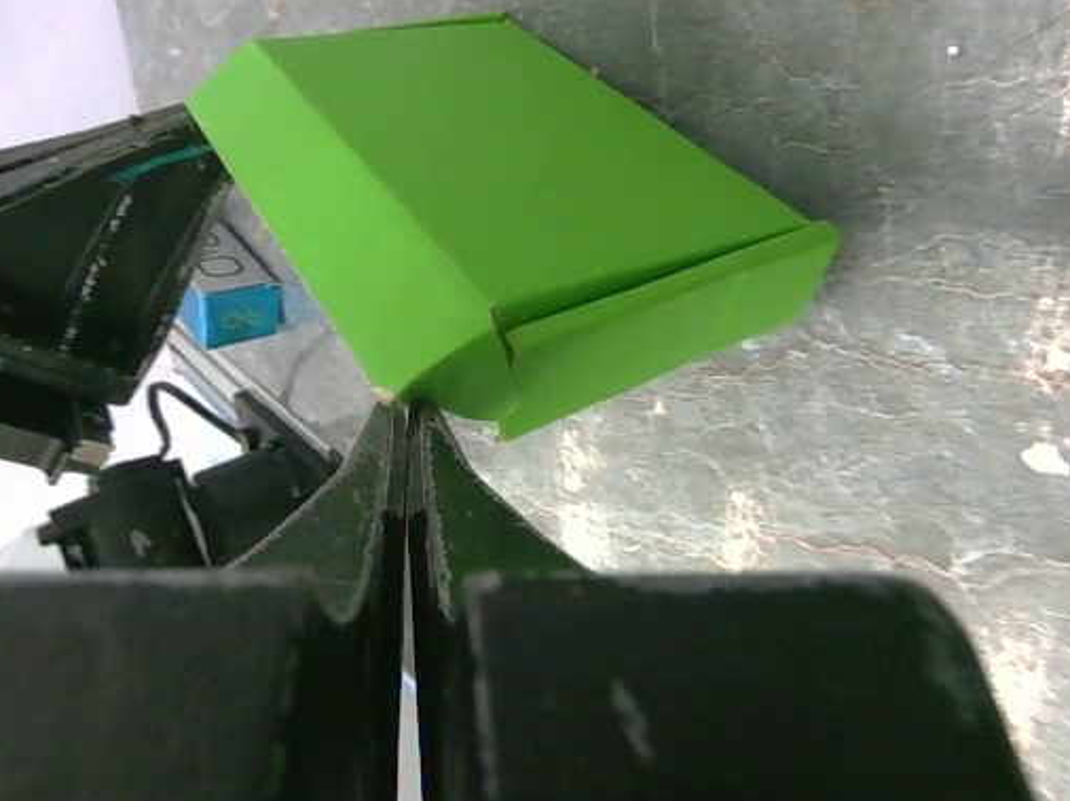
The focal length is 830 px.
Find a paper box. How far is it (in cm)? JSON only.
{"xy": [517, 248], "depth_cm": 14.8}
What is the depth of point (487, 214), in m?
0.16
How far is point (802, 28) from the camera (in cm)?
17.0
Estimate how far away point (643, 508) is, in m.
0.26
